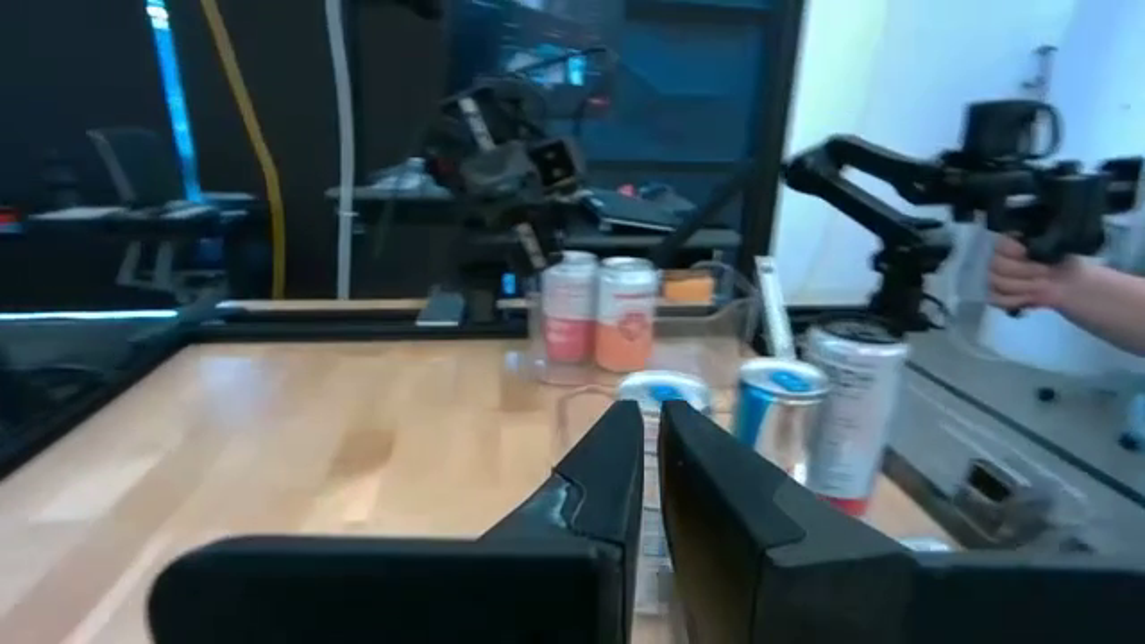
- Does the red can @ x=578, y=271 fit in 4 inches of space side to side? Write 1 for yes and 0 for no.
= 1
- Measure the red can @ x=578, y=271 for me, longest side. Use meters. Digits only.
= 0.133
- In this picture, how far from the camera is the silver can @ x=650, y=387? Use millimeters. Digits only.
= 333
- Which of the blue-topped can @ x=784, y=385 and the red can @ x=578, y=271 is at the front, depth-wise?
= blue-topped can
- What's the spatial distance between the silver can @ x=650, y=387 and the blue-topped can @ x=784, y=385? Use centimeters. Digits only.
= 8.1
